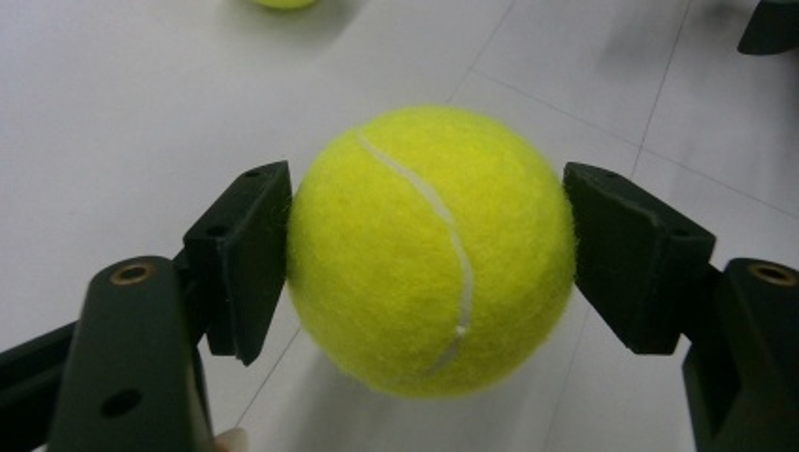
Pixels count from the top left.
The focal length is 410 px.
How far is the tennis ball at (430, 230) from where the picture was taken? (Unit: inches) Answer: It's 3 inches away.
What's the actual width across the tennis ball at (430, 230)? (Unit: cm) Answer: I'd put it at 7 centimetres.
